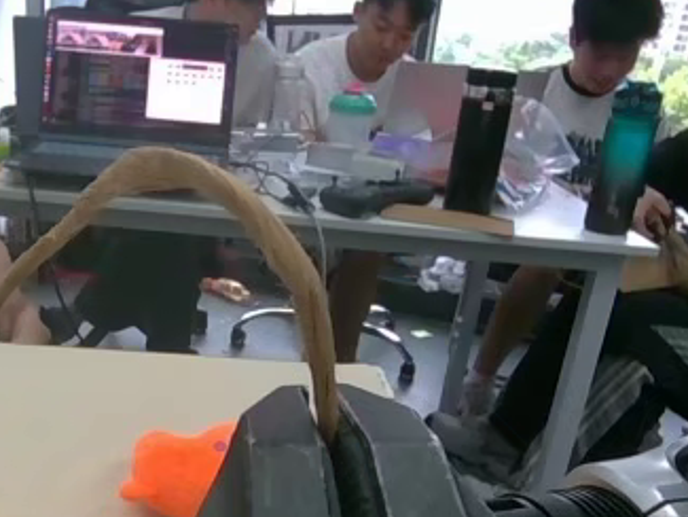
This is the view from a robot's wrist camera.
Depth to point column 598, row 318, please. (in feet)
4.3
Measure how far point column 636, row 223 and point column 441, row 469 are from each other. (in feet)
4.6
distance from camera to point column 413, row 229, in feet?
4.2
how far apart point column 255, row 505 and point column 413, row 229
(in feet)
4.0
